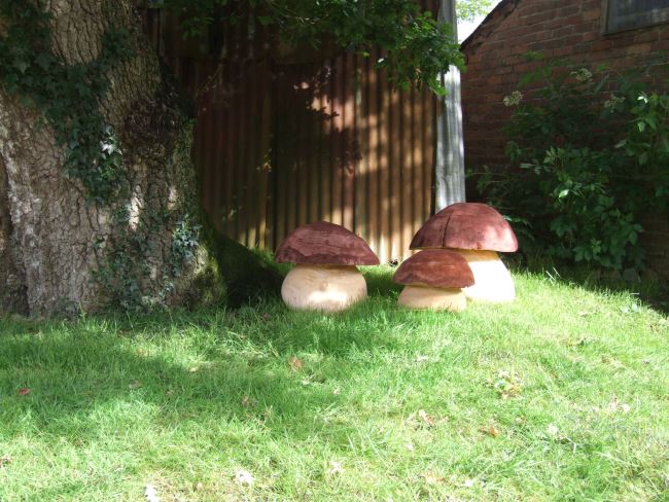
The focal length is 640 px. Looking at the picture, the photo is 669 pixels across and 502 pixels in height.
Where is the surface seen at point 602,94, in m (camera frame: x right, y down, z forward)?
(3.29, -1.93, 7.86)

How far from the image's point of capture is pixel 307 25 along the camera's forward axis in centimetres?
623

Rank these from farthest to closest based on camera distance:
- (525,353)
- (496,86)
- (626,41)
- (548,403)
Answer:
(496,86), (626,41), (525,353), (548,403)

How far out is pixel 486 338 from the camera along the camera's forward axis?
471cm

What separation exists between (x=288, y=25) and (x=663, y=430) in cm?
521

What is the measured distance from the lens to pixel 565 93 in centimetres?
788

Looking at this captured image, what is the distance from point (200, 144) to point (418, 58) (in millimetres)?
3431

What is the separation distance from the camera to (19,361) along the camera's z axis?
420 centimetres

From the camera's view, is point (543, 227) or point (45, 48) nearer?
point (45, 48)

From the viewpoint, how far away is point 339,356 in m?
4.39

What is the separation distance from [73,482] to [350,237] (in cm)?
327

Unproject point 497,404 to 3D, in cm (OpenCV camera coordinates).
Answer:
(95, 90, 374)

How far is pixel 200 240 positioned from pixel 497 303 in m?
2.70

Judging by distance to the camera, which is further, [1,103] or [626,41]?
[626,41]

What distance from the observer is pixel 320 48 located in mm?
7625

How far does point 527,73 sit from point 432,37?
321 cm

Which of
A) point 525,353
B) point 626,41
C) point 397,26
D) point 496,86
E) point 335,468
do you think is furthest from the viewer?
point 496,86

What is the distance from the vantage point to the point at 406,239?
7.88m

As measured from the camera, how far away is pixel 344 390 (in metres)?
3.82

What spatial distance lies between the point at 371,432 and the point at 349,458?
0.24 m

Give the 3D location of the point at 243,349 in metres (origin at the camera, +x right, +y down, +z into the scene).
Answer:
(-0.65, 0.70, 4.57)

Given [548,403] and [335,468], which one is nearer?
[335,468]

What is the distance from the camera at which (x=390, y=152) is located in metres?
7.84
